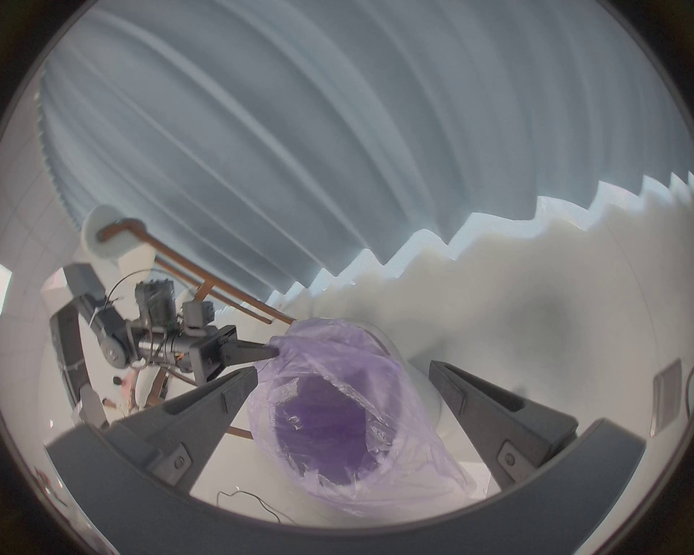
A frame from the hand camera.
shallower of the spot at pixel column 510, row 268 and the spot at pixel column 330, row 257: the spot at pixel column 510, row 268
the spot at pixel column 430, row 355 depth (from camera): 0.371 m
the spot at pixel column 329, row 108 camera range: 0.317 m
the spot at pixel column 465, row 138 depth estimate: 0.294 m
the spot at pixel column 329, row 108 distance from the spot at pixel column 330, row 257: 0.442 m
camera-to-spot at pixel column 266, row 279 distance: 0.842 m
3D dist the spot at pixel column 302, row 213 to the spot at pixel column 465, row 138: 0.473 m
